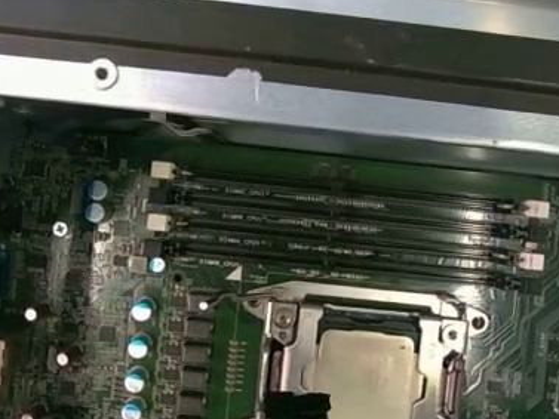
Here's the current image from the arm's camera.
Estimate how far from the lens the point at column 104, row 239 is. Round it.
That's 24 centimetres.
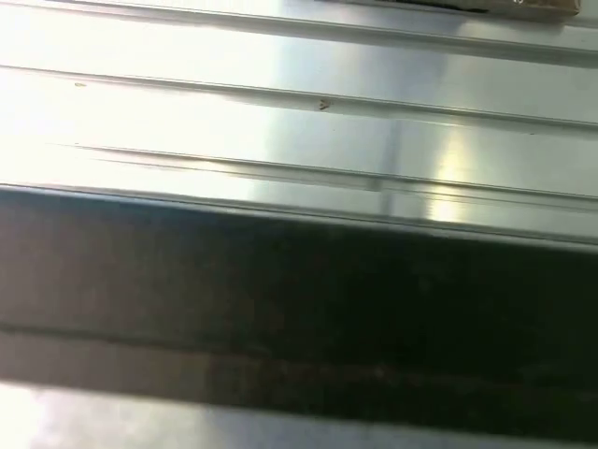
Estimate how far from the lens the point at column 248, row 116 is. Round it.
That's 20 centimetres.
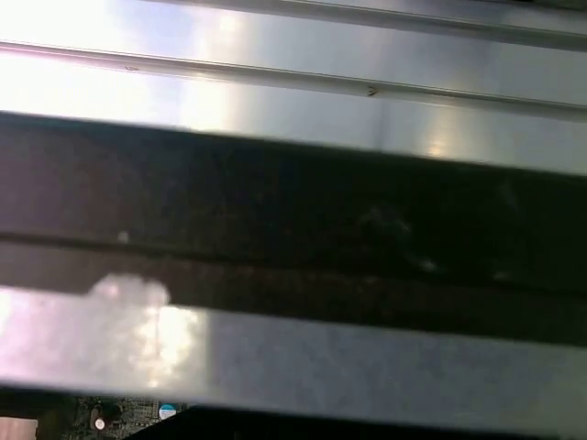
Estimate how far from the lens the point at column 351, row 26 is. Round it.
That's 20 centimetres.
